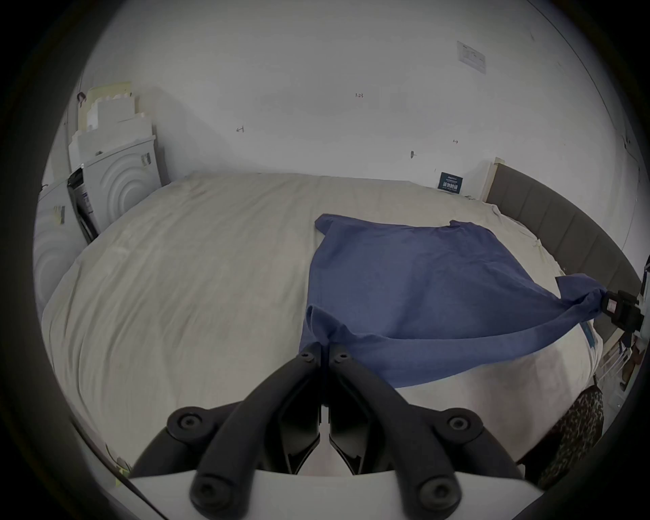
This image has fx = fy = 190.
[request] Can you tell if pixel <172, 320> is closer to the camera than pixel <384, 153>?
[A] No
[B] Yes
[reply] B
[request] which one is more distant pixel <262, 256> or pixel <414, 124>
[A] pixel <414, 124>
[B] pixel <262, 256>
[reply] A
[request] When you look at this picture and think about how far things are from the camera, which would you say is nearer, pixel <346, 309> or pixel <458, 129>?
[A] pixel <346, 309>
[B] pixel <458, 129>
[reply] A
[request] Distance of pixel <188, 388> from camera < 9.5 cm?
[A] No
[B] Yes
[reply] A
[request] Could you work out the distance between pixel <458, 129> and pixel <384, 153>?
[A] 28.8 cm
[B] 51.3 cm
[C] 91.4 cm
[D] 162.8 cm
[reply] B
